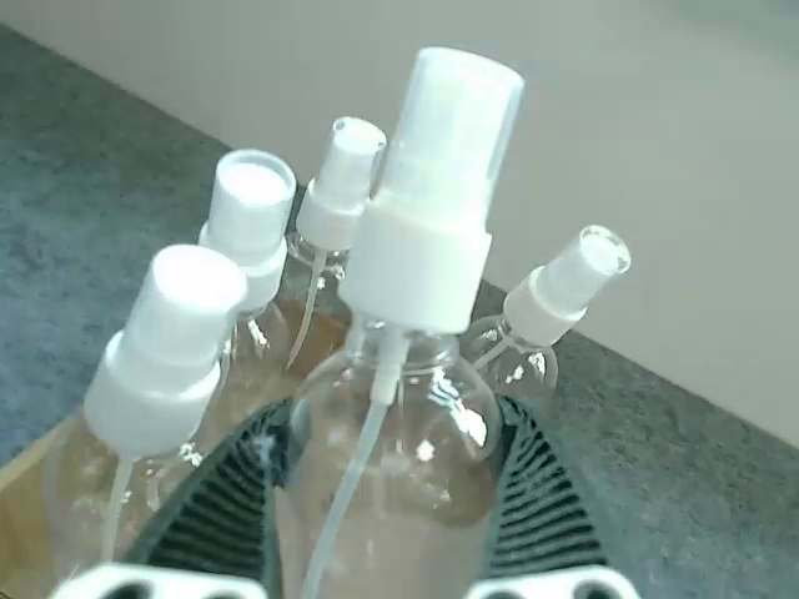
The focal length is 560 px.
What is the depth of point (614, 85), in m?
0.321
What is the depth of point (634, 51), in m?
0.309
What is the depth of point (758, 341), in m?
0.354
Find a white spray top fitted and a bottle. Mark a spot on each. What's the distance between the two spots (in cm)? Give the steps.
White spray top fitted: at (151, 389), depth ≈ 10.7 cm
Bottle: at (106, 481), depth ≈ 12.5 cm
Gap in the image plane ≈ 3.0 cm
Depth gap = 12.5 - 10.7 = 1.8 cm
Total distance = sqrt(gap in the image plane^2 + depth gap^2) = sqrt(3.0^2 + 1.8^2) = 3.5 cm
